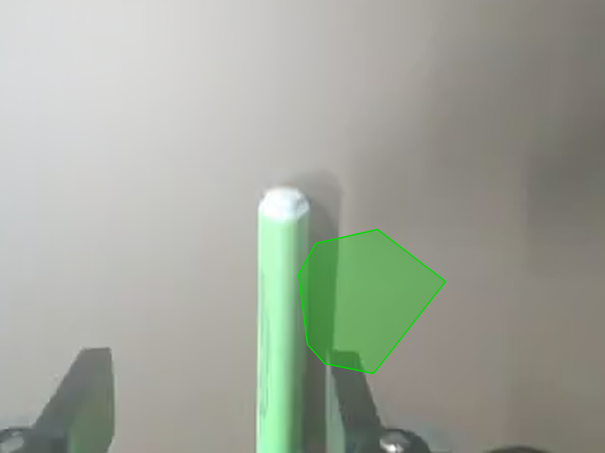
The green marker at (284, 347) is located 6 centimeters from the end effector's fingertips.
